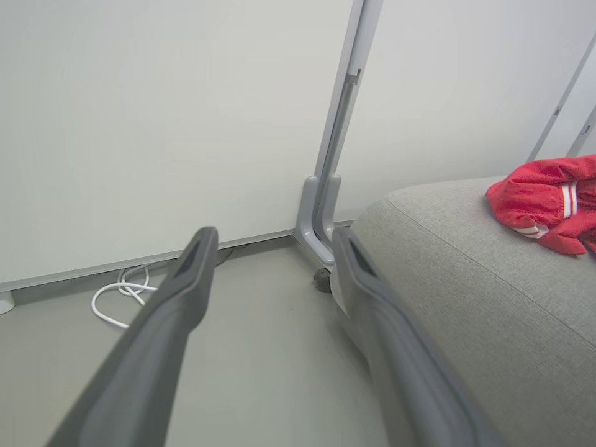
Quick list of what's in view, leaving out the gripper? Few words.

Grey upholstered seat, red garment, white cable, white panels, grey metal frame with caster

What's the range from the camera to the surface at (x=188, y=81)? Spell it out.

fifty-two centimetres

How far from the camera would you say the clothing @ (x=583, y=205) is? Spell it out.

forty-one centimetres

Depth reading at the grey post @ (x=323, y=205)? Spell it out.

eighty-six centimetres

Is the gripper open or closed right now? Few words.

Open, fingers apart

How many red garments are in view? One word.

One

